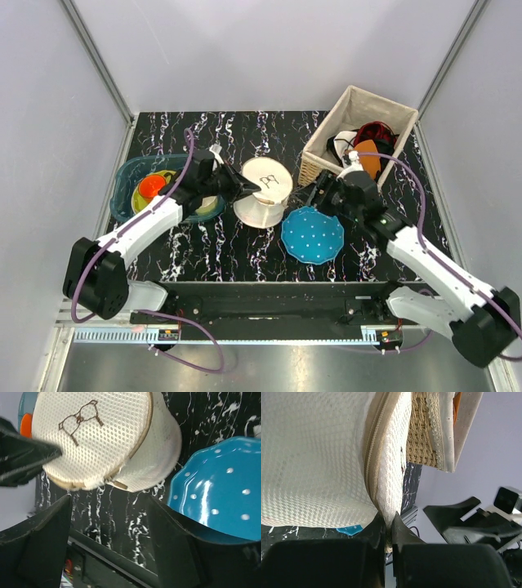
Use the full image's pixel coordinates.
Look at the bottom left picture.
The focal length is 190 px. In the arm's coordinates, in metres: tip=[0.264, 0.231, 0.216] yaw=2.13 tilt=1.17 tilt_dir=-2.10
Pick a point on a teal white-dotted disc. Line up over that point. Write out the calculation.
Teal white-dotted disc: pixel (220, 487)
Going straight down, the gripper lands at: (205, 495)
Gap right in the picture ~ 0.021 m
Gap up in the picture ~ 0.011 m
Picture right, in the arm's axes = (cos(yaw), sin(yaw)) = (cos(2.13), sin(2.13)) = (-0.531, 0.848)
Picture up, in the arm's axes = (-sin(yaw), cos(yaw)) = (-0.848, -0.531)
Move = gap right * picture right + gap up * picture up = 0.021 * (-0.531, 0.848) + 0.011 * (-0.848, -0.531) = (-0.020, 0.012) m
Target = tip + move = (0.264, 0.231) + (-0.020, 0.012) = (0.244, 0.243) m
Length of the move = sqrt((-0.020)**2 + 0.012**2) = 0.023 m
Already lined up (within 0.02 m)? 0.023 >= 0.02, so no
